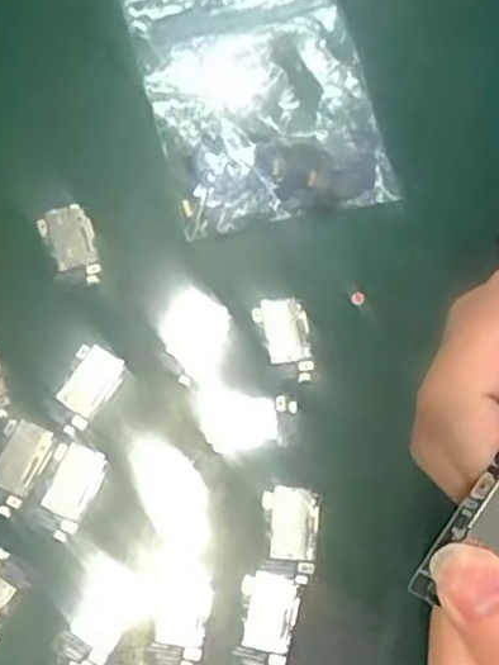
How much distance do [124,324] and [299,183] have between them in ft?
0.328

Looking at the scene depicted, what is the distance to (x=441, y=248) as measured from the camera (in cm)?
34.4

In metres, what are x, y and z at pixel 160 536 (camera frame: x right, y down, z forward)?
(-0.036, 0.083, 0.302)

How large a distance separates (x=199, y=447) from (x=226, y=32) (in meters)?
0.194

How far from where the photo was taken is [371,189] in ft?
1.140

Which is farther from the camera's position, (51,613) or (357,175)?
(357,175)

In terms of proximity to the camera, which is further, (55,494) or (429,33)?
(429,33)

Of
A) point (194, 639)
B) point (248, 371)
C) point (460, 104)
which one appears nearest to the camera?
point (194, 639)

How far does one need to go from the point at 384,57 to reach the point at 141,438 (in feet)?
0.700

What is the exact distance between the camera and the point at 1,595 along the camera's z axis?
0.293 metres

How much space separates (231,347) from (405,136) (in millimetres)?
131

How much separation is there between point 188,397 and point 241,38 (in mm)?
170

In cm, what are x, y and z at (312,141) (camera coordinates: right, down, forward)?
(2.8, -8.6, 35.0)

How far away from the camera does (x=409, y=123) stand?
1.185ft

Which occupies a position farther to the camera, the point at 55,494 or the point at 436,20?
the point at 436,20

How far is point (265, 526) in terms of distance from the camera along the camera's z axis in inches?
11.92

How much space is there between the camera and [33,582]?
29.5 cm

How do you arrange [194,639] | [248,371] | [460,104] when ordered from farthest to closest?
[460,104] → [248,371] → [194,639]

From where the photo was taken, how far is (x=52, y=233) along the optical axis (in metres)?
0.338

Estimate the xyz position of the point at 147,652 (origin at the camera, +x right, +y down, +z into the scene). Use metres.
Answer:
(-0.040, 0.125, 0.287)

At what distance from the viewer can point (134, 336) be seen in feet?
1.073

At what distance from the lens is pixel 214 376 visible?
12.62 inches

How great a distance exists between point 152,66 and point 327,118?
84 millimetres
